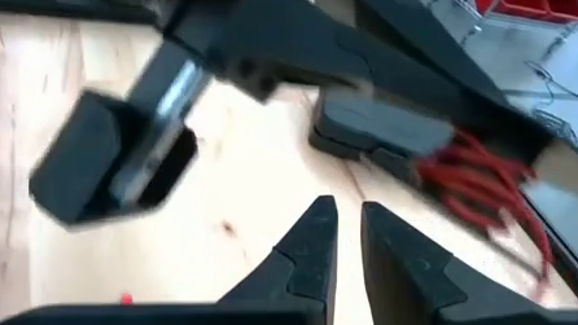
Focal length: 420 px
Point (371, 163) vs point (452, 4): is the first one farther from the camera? no
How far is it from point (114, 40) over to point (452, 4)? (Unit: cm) about 324.2 cm
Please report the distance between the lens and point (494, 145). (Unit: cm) about 12.0 cm
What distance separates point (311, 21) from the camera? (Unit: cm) about 10.9 cm
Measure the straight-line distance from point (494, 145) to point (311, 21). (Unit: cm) about 6.5 cm
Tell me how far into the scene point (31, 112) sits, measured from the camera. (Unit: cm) about 33.9 cm
